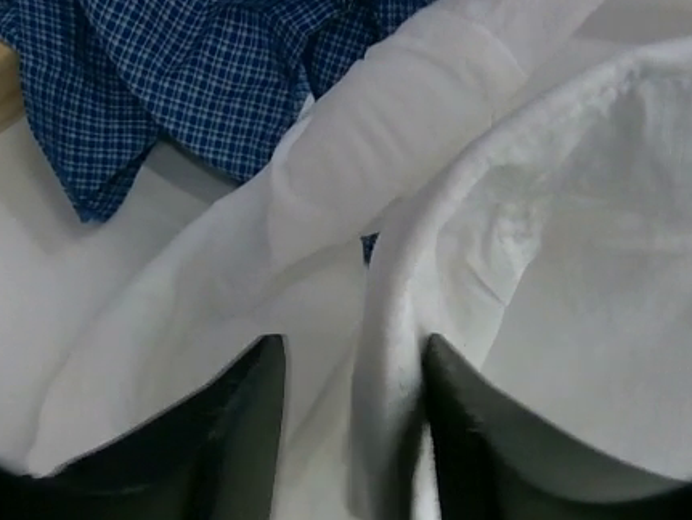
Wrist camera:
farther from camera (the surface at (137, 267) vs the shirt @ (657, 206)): The surface at (137, 267).
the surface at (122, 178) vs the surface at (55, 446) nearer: The surface at (55, 446).
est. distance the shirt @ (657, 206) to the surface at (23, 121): 32.8 cm.
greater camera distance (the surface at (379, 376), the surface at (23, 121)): The surface at (23, 121).
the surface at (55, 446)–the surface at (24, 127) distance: 18.0 cm.
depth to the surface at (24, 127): 34.6 cm.
